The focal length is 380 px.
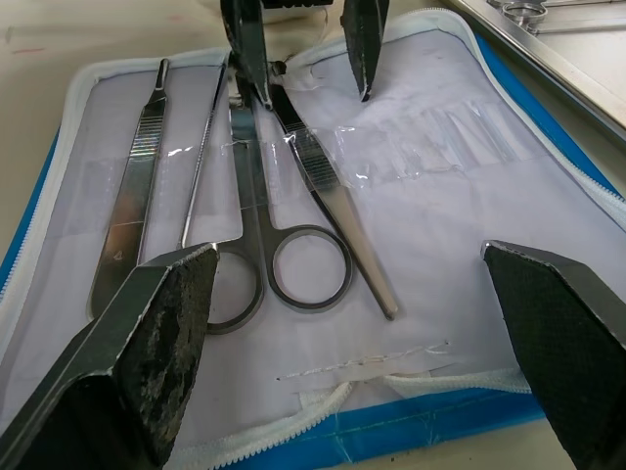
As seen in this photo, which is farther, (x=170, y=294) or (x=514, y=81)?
(x=514, y=81)

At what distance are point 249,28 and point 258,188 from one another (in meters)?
0.061

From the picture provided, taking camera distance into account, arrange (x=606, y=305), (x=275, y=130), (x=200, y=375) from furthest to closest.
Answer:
(x=275, y=130), (x=200, y=375), (x=606, y=305)

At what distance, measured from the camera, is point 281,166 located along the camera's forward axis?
13.5 cm

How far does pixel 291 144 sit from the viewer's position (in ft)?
0.454

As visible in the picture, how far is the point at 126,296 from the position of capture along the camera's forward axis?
6.6 centimetres

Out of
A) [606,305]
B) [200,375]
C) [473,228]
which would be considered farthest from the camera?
[473,228]

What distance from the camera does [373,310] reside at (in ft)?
0.328

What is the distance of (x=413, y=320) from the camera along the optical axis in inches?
3.83

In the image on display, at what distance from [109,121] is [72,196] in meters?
0.040

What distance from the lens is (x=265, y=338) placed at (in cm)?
9.7

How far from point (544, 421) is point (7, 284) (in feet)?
0.459

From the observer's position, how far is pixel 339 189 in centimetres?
12.3

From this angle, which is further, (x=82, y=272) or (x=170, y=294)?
(x=82, y=272)

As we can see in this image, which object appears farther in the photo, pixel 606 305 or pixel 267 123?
pixel 267 123

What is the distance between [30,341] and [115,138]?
0.081 m

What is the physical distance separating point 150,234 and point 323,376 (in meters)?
0.070

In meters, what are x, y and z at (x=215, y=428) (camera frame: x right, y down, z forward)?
(-0.022, 0.044, 0.084)

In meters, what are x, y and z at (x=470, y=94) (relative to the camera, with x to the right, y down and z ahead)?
(0.062, -0.053, 0.150)

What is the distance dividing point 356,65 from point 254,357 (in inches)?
4.45

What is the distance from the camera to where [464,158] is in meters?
0.130

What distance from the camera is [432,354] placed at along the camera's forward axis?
9.1 cm

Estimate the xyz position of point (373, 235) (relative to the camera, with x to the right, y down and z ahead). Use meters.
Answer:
(0.018, 0.002, 0.115)
